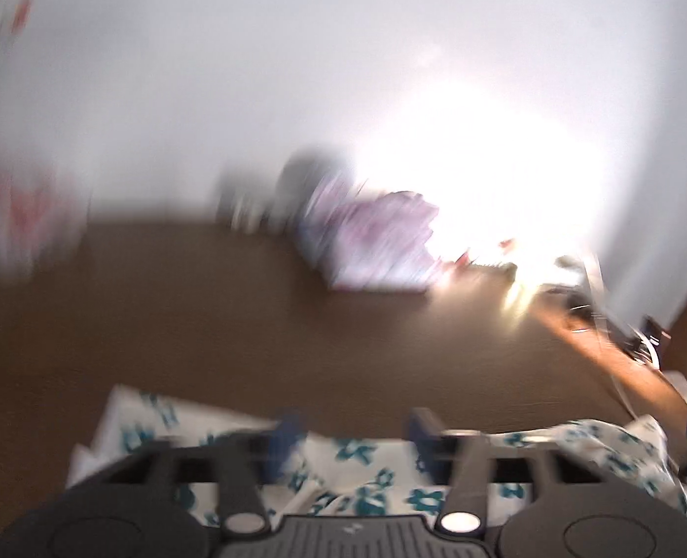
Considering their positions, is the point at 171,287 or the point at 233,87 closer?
the point at 171,287

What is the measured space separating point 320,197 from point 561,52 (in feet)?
1.99

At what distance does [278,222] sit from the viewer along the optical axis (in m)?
0.58

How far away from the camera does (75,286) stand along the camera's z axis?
0.32m

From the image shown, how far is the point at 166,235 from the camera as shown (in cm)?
46.8

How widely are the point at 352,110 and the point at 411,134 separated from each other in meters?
0.11

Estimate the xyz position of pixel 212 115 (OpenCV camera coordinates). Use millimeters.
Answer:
(-208, -268, 523)

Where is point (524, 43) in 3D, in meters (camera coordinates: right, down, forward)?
(0.334, -0.469, 0.537)

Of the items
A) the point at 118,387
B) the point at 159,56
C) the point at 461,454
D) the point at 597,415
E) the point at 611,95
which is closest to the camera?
the point at 461,454

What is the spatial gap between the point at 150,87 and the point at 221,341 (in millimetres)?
443

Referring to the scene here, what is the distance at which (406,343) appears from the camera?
367 millimetres

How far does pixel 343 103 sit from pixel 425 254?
0.29 m

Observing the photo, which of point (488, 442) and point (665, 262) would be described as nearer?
point (488, 442)

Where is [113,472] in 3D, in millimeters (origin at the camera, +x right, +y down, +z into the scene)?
(-55, 43, 65)

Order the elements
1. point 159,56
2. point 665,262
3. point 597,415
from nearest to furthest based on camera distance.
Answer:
point 597,415
point 159,56
point 665,262

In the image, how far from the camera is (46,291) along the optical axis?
0.30 metres

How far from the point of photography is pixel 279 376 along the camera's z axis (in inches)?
11.33

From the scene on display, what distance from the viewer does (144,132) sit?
50.2 cm

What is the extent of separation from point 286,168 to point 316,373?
40.8 centimetres

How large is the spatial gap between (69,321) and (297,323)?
230 mm

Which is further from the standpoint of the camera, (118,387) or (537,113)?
(537,113)

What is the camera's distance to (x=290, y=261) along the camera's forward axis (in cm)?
47.1

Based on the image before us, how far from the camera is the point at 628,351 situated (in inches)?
19.55
